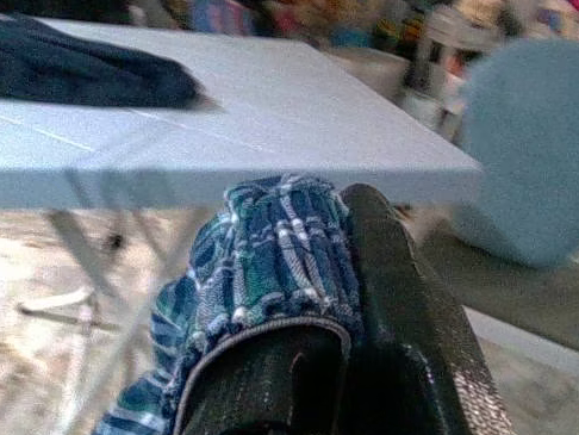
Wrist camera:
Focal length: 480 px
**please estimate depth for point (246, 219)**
It's 0.078 meters away.

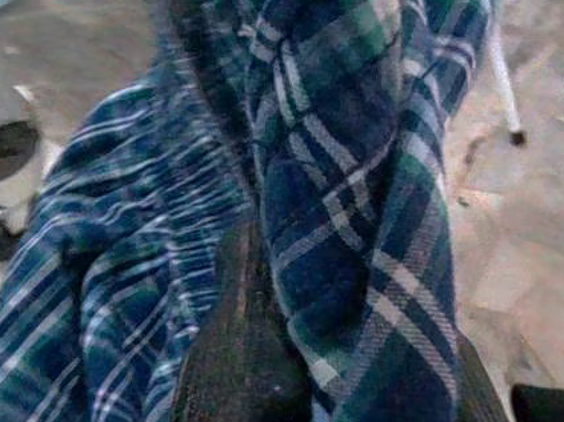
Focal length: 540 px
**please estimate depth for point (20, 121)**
It's 0.512 meters away.

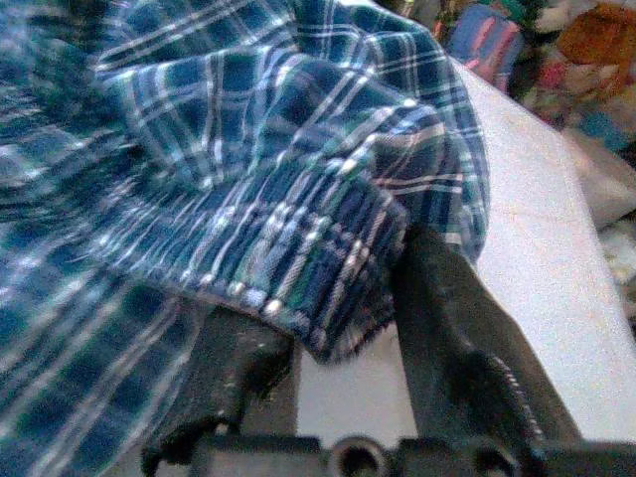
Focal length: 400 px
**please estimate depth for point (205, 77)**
It's 0.101 meters away.

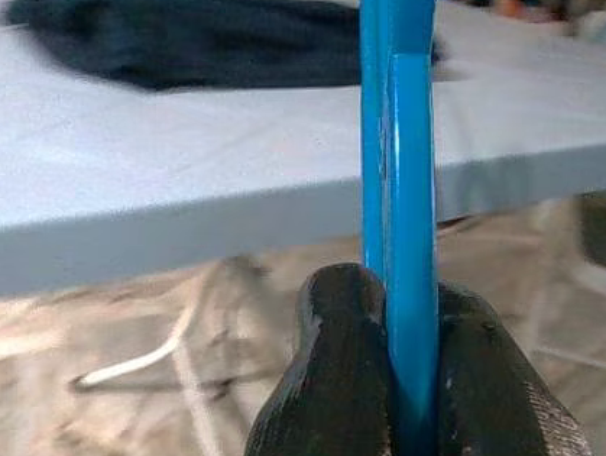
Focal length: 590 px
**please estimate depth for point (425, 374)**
It's 0.069 meters away.

